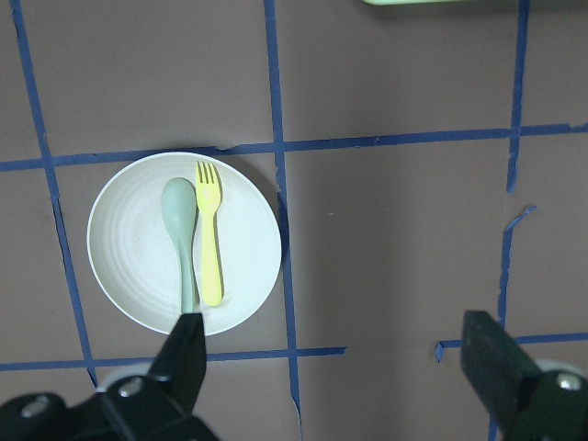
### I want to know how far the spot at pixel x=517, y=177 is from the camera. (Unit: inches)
About 17.4 in

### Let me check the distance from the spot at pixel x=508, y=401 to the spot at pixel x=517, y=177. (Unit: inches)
About 15.0 in

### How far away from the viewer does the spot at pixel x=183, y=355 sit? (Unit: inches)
About 4.7 in

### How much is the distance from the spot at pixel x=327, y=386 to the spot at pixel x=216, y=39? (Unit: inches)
About 15.7 in

